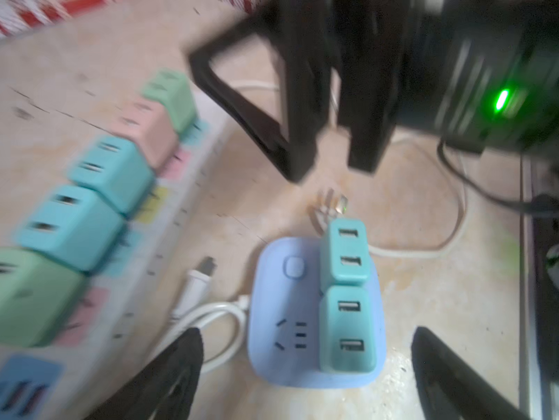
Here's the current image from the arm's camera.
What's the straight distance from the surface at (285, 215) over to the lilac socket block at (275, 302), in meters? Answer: 0.090 m
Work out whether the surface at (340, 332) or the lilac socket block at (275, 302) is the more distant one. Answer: the lilac socket block at (275, 302)
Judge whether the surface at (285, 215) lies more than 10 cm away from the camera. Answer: yes
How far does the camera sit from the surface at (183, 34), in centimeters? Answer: 40.1 cm
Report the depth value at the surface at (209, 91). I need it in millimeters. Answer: 117 mm
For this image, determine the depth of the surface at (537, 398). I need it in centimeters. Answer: 16.1 cm
